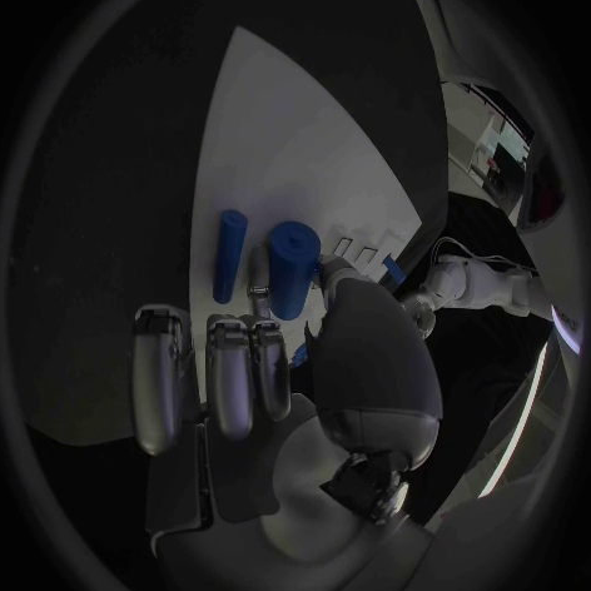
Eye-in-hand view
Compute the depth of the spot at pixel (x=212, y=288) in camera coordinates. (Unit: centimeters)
10.6
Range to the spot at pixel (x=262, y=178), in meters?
0.075
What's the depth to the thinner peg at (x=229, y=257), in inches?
3.3
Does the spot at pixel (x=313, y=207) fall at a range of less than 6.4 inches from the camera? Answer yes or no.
yes
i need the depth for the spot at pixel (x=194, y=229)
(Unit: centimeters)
7.4
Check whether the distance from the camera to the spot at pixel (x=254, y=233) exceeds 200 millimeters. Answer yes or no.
no
